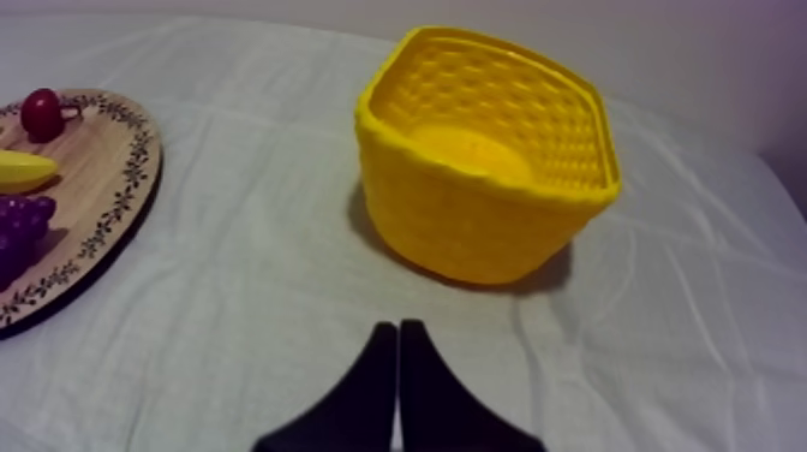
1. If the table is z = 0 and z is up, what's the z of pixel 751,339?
0.0 cm
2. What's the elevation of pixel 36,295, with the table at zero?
1.5 cm
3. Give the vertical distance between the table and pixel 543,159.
2.4 cm
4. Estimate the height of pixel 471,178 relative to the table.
10.2 cm
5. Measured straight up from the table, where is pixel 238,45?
0.0 cm
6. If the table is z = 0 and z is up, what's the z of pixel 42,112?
3.1 cm
